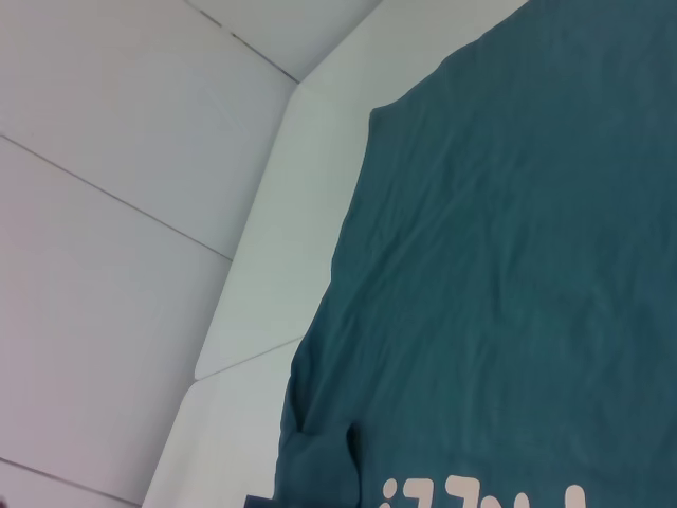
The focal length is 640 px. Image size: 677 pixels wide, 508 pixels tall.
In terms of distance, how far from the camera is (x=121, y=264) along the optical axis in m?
0.958

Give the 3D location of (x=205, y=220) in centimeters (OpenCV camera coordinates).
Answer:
(-23.0, -6.0, 106.1)

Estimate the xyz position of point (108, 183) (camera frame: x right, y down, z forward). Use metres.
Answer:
(-0.358, -0.111, 0.977)

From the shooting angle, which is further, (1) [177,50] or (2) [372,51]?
(1) [177,50]

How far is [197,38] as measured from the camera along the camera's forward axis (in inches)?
44.98

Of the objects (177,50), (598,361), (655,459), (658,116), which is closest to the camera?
(655,459)

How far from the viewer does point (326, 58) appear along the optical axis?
1.165 m

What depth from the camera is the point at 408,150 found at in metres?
0.676

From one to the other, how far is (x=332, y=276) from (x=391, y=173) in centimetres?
12.8

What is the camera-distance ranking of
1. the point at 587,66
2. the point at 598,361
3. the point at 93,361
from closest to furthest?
the point at 598,361 → the point at 587,66 → the point at 93,361

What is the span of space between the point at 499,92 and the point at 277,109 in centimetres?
69.6

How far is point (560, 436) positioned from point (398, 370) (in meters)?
0.169

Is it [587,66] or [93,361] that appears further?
[93,361]

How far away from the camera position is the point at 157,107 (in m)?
1.060

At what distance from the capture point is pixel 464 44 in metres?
0.704

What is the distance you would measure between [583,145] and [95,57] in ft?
2.716

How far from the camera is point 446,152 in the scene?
60.7 centimetres

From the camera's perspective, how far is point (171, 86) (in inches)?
42.83

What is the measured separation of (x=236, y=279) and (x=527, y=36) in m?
0.555

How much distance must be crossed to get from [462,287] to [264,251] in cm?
48.2

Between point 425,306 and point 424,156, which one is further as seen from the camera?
point 424,156

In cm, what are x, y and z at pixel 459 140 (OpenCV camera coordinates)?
(10.7, -10.9, 59.8)

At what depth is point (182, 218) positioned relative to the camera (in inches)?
40.83
